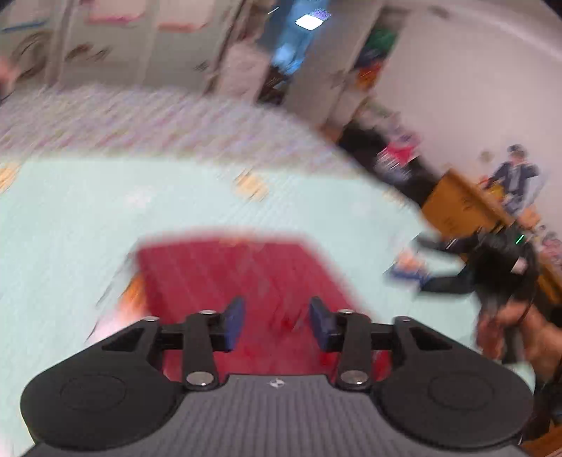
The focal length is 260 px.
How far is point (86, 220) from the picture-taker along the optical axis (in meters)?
0.30

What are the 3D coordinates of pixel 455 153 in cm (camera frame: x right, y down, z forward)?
(125.1, -54.9, 151.5)

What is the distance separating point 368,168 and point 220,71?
1340 millimetres

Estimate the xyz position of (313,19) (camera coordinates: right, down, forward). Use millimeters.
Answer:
(380, -2323, 2201)

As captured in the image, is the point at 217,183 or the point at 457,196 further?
the point at 457,196

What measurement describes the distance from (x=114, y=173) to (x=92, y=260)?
0.694 ft

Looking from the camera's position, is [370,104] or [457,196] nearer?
[457,196]

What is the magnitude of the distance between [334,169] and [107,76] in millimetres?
1717

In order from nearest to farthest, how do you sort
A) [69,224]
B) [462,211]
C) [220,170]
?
[69,224] → [220,170] → [462,211]

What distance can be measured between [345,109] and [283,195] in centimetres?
187.8

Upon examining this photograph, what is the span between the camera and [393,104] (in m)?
1.87

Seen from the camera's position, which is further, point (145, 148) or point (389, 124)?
point (389, 124)

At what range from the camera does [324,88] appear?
2182 mm

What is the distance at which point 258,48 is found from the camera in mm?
1751

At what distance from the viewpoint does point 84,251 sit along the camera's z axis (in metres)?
0.27

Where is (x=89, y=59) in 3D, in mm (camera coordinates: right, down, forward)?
(-1298, -1186, 1145)

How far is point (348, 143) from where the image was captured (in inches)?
64.16

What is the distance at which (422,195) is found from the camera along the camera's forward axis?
1314mm

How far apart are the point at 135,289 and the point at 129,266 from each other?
0.119ft

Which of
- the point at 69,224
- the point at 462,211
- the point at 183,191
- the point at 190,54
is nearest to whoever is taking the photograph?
the point at 69,224

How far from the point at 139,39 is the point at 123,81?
1.103 feet

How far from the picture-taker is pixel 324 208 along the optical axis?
629 millimetres

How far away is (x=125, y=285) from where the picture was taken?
0.870 feet
